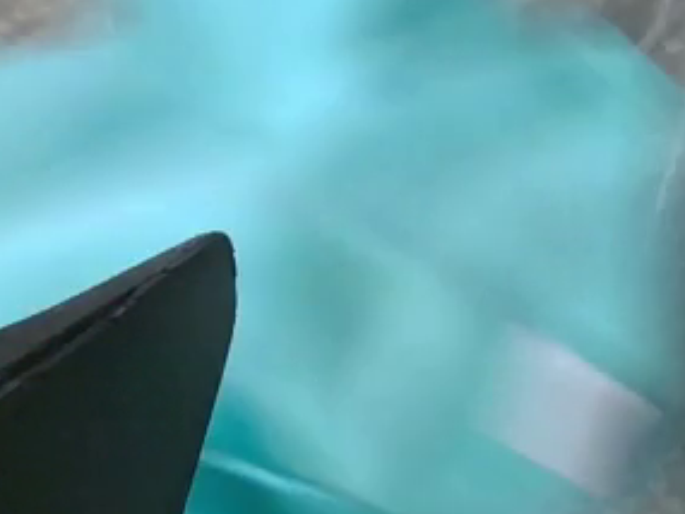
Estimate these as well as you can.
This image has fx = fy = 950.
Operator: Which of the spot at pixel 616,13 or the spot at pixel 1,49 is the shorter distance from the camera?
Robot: The spot at pixel 616,13
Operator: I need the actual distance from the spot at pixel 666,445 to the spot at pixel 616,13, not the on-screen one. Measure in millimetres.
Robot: ~191 mm
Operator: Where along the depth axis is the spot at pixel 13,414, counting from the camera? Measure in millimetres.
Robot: ~98 mm
